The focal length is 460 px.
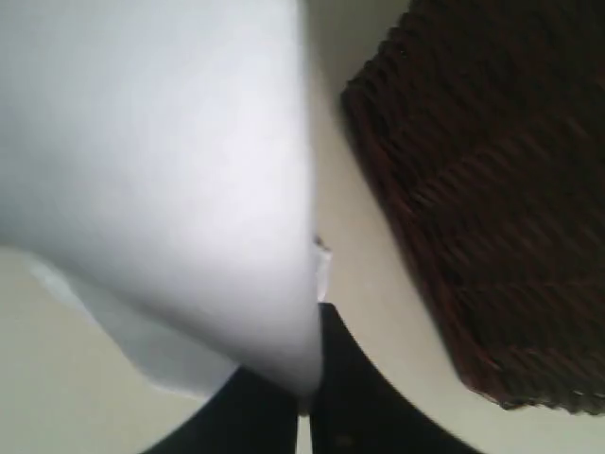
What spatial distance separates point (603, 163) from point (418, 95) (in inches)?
4.63

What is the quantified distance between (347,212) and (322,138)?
0.063 meters

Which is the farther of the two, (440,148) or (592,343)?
(440,148)

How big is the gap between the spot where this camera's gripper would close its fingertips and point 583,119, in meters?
0.161

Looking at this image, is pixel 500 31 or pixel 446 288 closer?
pixel 500 31

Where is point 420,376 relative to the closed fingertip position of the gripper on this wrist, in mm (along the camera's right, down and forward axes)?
(88, 92, 230)

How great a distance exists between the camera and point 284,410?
0.237 feet

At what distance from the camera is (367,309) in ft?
1.149

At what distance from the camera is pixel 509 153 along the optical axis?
0.799ft

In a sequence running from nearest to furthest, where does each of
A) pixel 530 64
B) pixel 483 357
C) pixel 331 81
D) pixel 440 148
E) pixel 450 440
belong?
pixel 450 440, pixel 530 64, pixel 440 148, pixel 483 357, pixel 331 81

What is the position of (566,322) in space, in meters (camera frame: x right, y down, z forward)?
(0.146, 0.063, 0.258)

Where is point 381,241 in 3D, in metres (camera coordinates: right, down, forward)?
(0.064, 0.027, 0.369)

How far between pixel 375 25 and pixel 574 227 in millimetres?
270

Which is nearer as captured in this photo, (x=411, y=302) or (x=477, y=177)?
(x=477, y=177)

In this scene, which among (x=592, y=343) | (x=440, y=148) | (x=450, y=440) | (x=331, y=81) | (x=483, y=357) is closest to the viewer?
(x=450, y=440)

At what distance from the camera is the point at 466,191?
0.285m

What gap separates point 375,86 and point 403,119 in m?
0.038

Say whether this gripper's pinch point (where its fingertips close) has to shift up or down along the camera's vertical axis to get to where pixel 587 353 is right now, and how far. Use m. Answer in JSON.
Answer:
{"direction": "down", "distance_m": 0.045}

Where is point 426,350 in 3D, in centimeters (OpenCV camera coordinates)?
(9.6, 10.8, 35.7)

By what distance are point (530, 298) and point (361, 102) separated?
178mm

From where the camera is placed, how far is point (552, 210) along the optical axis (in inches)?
9.26

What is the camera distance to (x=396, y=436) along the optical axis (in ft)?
0.210

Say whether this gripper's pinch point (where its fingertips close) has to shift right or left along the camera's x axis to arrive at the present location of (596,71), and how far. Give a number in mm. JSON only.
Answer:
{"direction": "right", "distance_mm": 117}

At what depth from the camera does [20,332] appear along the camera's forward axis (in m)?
0.278

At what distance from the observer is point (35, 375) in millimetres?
274

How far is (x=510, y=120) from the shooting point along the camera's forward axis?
0.233 m

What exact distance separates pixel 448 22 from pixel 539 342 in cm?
19.4
